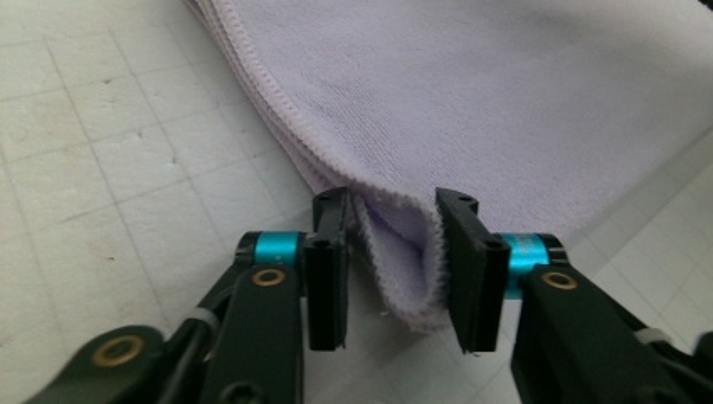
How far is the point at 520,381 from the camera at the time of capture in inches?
2.73

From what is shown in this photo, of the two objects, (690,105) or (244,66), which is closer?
(244,66)

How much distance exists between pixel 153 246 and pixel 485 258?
8.4cm

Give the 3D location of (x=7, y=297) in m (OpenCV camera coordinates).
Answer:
(-0.081, 0.022, 0.084)

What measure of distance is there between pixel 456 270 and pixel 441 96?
9.6 centimetres

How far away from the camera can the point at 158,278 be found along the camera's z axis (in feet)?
0.308

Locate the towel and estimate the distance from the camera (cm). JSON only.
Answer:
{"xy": [505, 101], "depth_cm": 16.6}

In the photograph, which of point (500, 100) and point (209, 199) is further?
point (500, 100)

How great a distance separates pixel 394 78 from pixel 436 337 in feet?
0.330

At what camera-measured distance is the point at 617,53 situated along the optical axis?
21.6 cm

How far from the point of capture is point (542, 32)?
0.205m

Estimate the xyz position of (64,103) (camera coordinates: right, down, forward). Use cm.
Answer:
(-9.2, -3.1, 11.3)

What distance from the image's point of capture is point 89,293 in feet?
0.289

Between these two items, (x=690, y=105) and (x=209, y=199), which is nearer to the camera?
(x=209, y=199)

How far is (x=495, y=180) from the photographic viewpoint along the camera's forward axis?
13.1 centimetres

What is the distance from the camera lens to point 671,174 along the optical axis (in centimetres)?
18.1

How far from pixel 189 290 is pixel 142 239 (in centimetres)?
2.0

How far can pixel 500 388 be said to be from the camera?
10.3 cm
